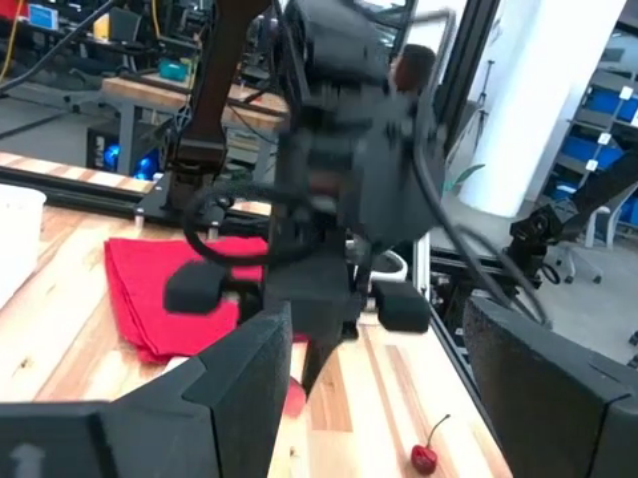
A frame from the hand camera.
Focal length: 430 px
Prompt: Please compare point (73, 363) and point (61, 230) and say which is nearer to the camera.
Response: point (73, 363)

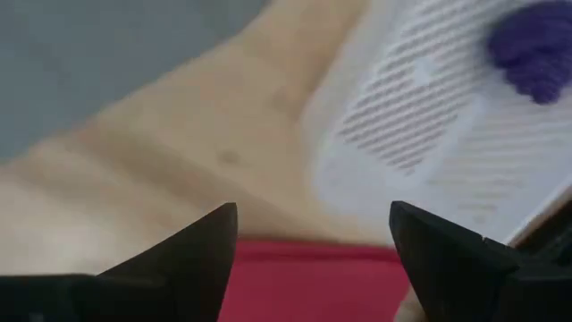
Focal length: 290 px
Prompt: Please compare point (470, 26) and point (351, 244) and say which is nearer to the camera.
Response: point (470, 26)

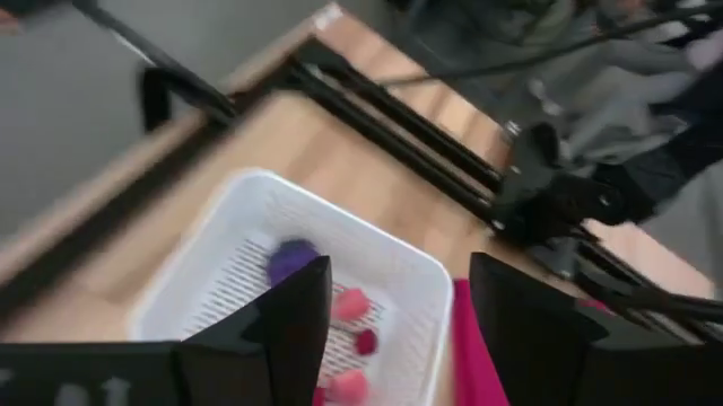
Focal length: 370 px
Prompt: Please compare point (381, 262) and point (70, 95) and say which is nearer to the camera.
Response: point (381, 262)

